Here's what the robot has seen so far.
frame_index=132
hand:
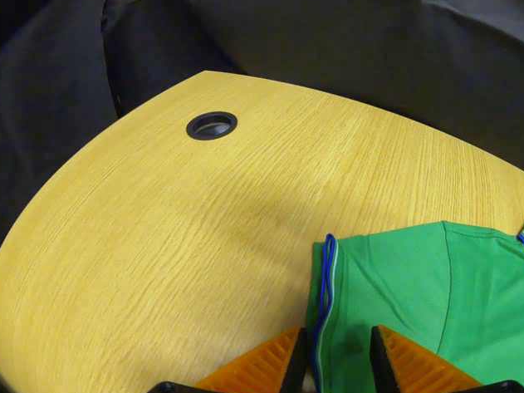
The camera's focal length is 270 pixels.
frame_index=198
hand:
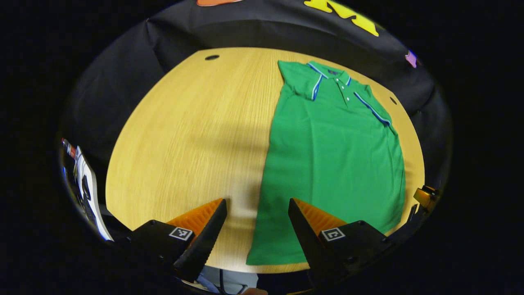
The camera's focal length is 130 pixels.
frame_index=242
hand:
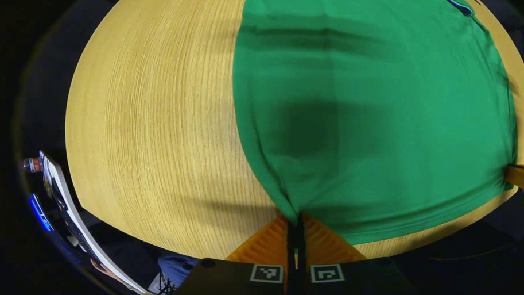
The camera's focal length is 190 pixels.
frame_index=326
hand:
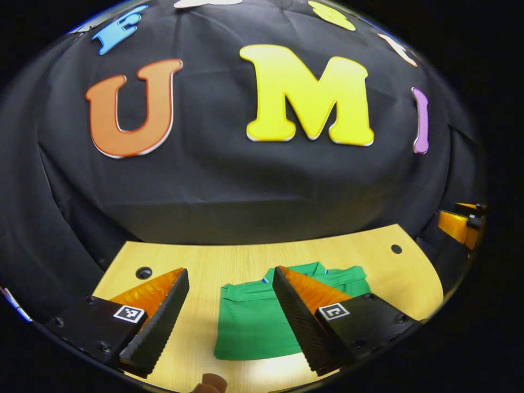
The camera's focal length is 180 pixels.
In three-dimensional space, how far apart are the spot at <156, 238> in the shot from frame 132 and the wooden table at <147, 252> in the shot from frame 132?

1.2 centimeters.

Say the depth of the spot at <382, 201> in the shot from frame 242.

12.4 centimeters.

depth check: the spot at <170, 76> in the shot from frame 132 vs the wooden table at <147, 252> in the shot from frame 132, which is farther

The spot at <170, 76> in the shot from frame 132.

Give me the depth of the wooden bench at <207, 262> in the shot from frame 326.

45.3 centimeters.

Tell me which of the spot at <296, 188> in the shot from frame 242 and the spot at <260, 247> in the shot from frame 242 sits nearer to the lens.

The spot at <260, 247> in the shot from frame 242.

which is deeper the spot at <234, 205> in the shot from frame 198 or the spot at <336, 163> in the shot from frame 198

The spot at <336, 163> in the shot from frame 198.

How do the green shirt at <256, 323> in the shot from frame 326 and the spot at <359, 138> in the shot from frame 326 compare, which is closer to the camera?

The green shirt at <256, 323> in the shot from frame 326.

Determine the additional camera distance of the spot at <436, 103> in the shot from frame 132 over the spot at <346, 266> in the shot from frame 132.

8.8 centimeters.

